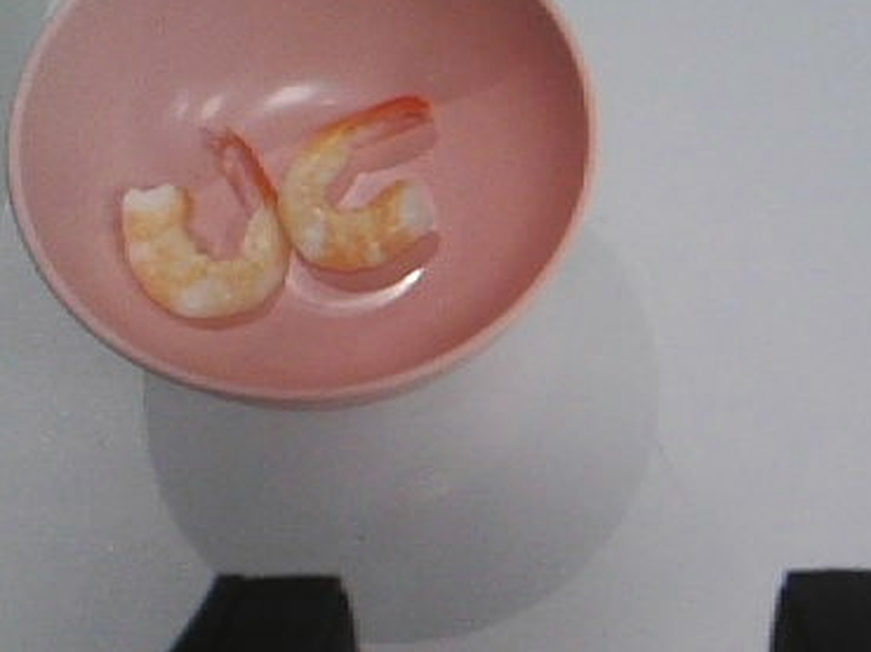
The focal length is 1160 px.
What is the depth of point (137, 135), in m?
0.299
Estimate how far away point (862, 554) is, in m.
0.306
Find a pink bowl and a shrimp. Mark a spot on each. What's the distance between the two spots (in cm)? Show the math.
Pink bowl: pixel (267, 15), depth ≈ 30.8 cm
Shrimp: pixel (198, 285), depth ≈ 29.6 cm
Offset in the image plane ≈ 7.4 cm
Depth offset = 30.8 − 29.6 = 1.2 cm
Total distance = √(offset in the image plane² + depth offset²) = √(7.4² + 1.2²) = 7.5 cm
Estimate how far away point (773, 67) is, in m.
0.353
